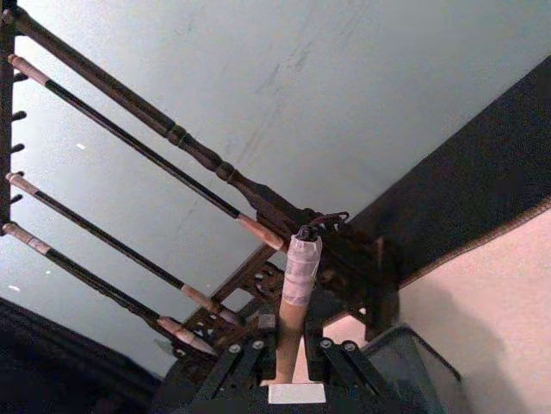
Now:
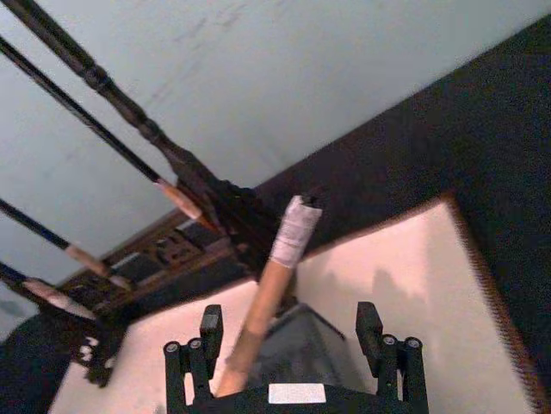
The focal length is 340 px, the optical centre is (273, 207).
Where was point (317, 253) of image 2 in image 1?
[419, 275]
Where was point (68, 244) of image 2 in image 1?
[182, 284]
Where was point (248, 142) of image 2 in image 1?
[340, 170]
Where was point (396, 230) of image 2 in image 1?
[511, 239]
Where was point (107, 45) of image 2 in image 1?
[204, 110]
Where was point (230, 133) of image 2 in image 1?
[321, 164]
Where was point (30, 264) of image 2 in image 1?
[175, 307]
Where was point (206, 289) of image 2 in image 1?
hidden
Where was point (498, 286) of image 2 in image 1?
out of view
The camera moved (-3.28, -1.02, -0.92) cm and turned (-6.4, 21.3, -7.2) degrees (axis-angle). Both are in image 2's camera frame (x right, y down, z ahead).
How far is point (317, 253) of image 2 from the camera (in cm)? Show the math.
In image 1: (419, 275)
Lens distortion: small
Without the rotation = (419, 275) rotated by (6.4, -21.3, 7.2) degrees = (277, 241)
Shift in x = 277 − 317 = -40 px
Pixels from centre = 277 − 273 = 4 px
Depth = (focal length × move right − pixels from centre × move ahead) ÷ shift = (340 × (-3.28) − 4 × (-0.92)) ÷ (-40) = (-1115.2 − (-3.68)) ÷ (-40) = -1111.52 ÷ (-40) = 27.8 cm
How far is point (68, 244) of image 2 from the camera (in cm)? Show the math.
In image 1: (182, 284)
Lens distortion: small
Without the rotation = (182, 284) rotated by (6.4, -21.3, 7.2) degrees = (18, 233)
Shift in x = 18 − 68 = -50 px
Pixels from centre = 18 − 273 = -255 px
Depth = (focal length × move right − pixels from centre × move ahead) ÷ shift = (340 × (-3.28) − (-255) × (-0.92)) ÷ (-50) = (-1115.2 − 234.6) ÷ (-50) = -1349.8 ÷ (-50) = 27.0 cm
